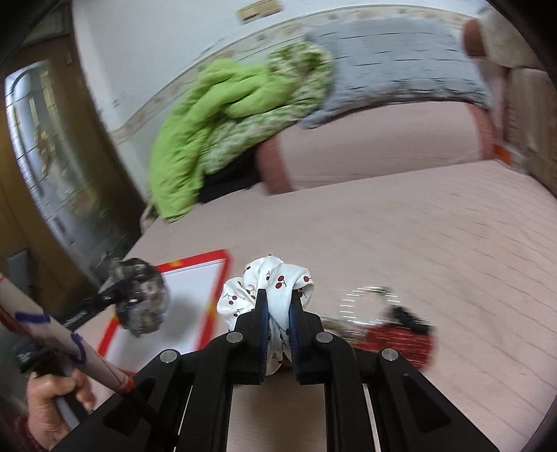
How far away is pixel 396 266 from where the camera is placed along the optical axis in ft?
0.914

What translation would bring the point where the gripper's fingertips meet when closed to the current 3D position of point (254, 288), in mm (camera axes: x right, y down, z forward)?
(-14, -5, 7)

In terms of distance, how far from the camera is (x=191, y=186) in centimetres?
71.1

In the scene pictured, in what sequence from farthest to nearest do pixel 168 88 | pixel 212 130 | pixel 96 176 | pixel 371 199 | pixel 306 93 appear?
pixel 96 176 → pixel 168 88 → pixel 212 130 → pixel 306 93 → pixel 371 199

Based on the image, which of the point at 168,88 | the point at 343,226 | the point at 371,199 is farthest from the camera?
the point at 168,88

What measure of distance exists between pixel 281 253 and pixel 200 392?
1.157 ft

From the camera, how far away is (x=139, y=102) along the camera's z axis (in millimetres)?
808

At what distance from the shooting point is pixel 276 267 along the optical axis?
0.142 m

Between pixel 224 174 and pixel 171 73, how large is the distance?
64.9 centimetres

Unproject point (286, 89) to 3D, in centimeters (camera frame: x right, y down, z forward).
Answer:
(3.3, -42.6, 49.4)

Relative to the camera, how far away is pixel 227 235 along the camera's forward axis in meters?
0.523

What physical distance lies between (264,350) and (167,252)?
0.587 m

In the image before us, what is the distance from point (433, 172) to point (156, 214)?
1075mm

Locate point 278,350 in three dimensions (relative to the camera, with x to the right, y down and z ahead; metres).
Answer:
(0.002, 0.065, 0.113)

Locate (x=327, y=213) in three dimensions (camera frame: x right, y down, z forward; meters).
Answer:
(0.114, -0.058, 0.452)

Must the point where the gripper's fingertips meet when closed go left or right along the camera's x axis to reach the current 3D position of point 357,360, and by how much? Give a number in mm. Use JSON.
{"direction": "right", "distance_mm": 29}

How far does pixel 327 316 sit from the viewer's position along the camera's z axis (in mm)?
262

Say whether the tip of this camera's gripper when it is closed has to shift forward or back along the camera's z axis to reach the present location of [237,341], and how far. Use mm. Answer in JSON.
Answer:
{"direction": "back", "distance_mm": 58}

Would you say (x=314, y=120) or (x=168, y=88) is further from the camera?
(x=168, y=88)

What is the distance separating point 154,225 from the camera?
81.2 centimetres

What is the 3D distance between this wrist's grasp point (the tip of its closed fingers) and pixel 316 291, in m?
0.186

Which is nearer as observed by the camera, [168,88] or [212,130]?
[212,130]

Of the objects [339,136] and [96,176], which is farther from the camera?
[96,176]

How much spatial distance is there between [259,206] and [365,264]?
1.209 ft

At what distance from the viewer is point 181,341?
0.290 metres

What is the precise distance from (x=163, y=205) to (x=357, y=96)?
28.76 inches

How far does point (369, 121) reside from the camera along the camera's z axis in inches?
18.78
